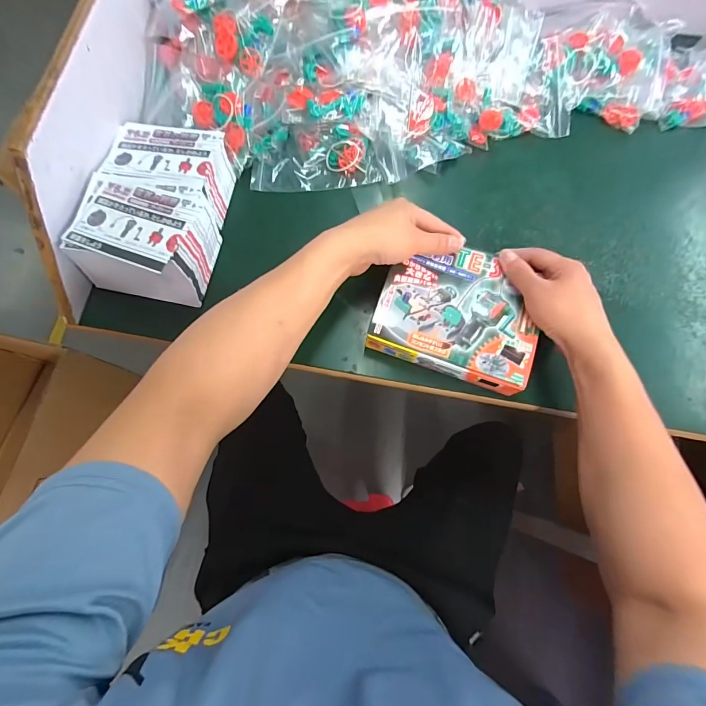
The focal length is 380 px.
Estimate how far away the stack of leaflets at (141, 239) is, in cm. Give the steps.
Edges: (65, 231), (216, 261)
Physical size ≈ 16.9 cm
Apparent size = √((216 − 65)² + (261 − 231)²) = 154 px
Distance from the camera = focal length × physical size / apparent size = 380 × 16.9 / 154 = 41.7 cm
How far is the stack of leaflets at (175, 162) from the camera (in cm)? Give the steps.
Edges: (119, 130), (234, 187)
Physical size ≈ 15.3 cm
Apparent size = √((234 − 119)² + (187 − 130)²) = 128 px
Distance from the camera = focal length × physical size / apparent size = 380 × 15.3 / 128 = 45.4 cm
